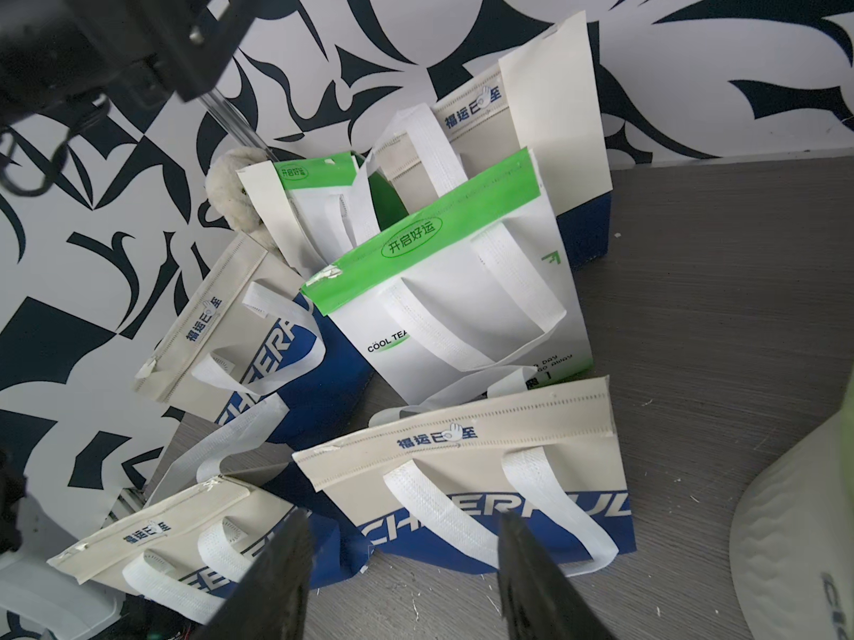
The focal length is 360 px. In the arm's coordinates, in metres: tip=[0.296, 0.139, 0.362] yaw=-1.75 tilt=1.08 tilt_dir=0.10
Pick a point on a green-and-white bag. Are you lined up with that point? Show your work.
Green-and-white bag: at (452, 298)
Going straight down, the gripper lands at: (573, 552)
Error right in the picture ≈ -0.028 m
Error up in the picture ≈ 0.149 m
Picture right, in the arm's axes = (cos(yaw), sin(yaw)) = (cos(-1.75), sin(-1.75)) = (-0.178, -0.984)
Picture up, in the arm's axes = (-sin(yaw), cos(yaw)) = (0.984, -0.178)
Move = error right * picture right + error up * picture up = -0.028 * (-0.178, -0.984) + 0.149 * (0.984, -0.178) = (0.152, 0.001) m
Target = tip + move = (0.296, 0.139) + (0.152, 0.001) = (0.448, 0.140) m
Distance to move = sqrt(0.152^2 + 0.001^2) = 0.152 m
Lined up (within 0.02 m)? 0.152 >= 0.02, so no
